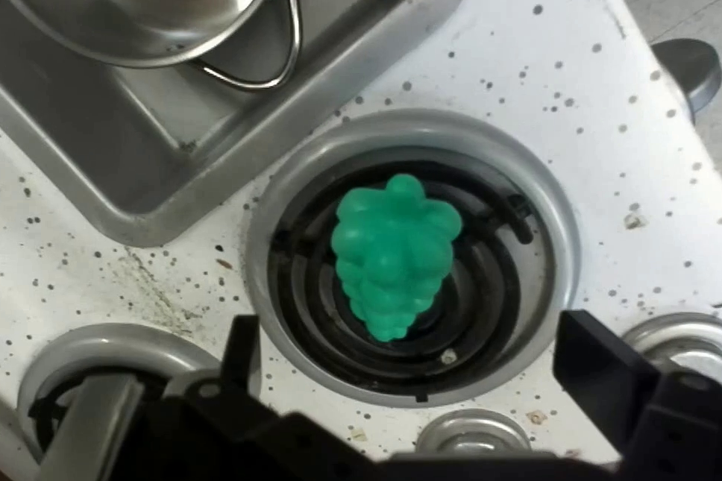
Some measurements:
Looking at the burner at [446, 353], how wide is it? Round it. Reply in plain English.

Looks like 10 cm.

